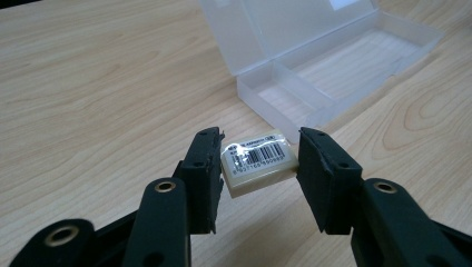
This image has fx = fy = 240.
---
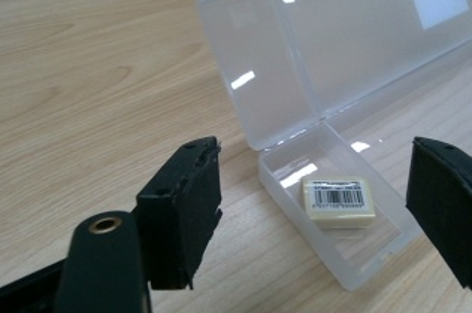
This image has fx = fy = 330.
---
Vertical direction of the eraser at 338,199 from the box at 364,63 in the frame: down
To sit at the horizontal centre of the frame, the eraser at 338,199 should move left.
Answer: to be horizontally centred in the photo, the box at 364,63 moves left.
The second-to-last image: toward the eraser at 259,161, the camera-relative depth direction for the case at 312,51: closer
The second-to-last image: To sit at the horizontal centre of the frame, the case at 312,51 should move left.
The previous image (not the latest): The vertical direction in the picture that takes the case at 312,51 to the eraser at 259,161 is down.
